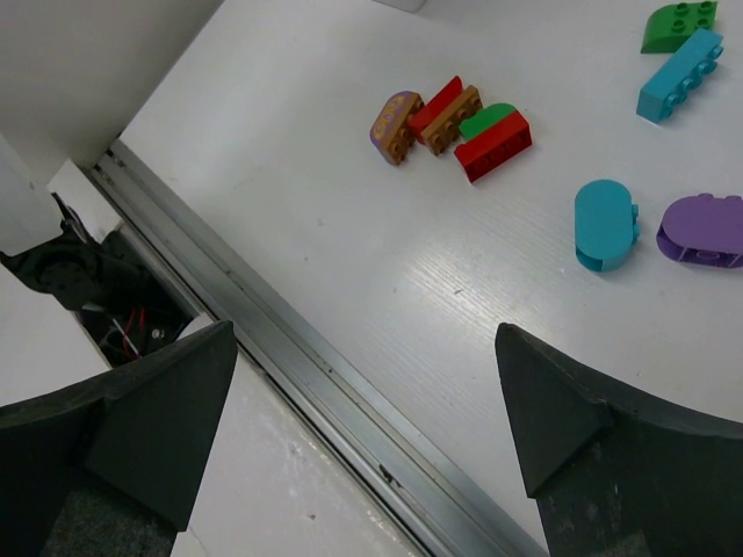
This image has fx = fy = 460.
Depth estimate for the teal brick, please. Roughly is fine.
34 centimeters.
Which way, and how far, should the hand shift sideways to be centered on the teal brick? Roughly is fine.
23 centimeters right.
